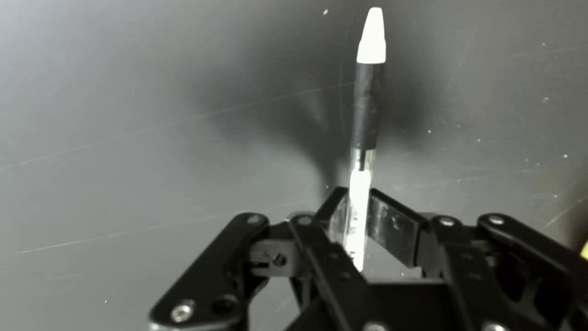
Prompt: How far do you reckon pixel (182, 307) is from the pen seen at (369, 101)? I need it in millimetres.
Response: 103 mm

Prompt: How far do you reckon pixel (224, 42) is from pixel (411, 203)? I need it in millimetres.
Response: 142 mm

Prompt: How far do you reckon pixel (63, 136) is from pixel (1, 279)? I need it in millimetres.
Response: 129 mm

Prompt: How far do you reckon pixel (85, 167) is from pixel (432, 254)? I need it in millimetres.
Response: 192 mm

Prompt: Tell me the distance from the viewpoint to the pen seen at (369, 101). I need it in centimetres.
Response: 14.1 cm

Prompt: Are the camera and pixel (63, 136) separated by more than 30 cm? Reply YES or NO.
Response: NO

